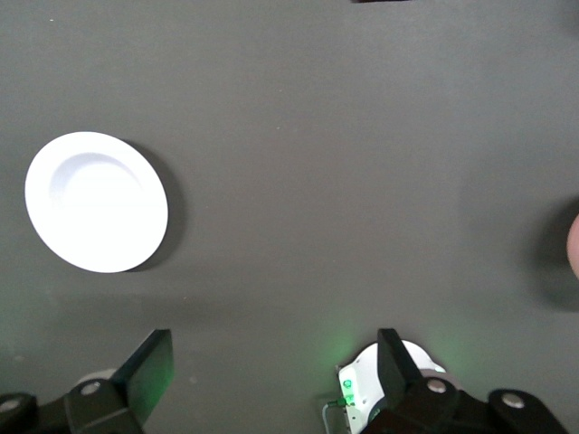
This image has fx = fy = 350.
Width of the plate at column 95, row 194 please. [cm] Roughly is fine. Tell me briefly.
My estimate is 22 cm.

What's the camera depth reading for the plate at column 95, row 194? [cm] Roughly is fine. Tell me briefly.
About 55 cm.

